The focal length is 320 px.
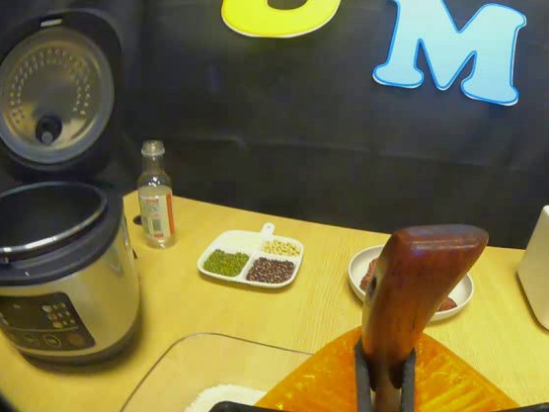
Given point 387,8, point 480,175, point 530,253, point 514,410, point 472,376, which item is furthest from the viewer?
point 480,175

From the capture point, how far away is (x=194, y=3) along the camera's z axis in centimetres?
65.4

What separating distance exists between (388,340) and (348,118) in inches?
27.12

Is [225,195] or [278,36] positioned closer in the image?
[278,36]

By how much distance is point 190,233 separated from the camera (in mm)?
639

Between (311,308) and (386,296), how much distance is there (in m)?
0.365

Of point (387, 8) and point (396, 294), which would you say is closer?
point (396, 294)

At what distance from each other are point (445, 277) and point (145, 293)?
467 millimetres

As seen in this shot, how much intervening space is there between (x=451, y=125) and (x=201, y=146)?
631 mm

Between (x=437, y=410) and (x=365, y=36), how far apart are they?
0.781m

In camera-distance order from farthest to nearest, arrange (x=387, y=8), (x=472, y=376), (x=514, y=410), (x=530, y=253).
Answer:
(x=387, y=8)
(x=530, y=253)
(x=472, y=376)
(x=514, y=410)

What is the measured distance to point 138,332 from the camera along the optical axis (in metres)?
0.366

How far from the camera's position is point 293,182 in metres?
0.786

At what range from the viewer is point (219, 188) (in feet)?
2.702

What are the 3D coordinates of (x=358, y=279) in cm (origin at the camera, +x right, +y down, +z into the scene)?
(12.8, 13.2, 47.6)

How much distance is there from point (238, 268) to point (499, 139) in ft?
2.340

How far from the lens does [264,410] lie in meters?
0.075

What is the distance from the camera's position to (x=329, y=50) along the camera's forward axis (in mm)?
654

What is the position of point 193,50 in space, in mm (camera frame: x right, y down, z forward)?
(-242, -423, 697)

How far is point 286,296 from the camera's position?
455mm

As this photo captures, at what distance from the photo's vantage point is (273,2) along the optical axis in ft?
2.052

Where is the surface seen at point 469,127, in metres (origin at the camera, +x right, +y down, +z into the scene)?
(0.471, -0.225, 0.654)

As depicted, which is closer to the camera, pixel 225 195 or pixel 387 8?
pixel 387 8
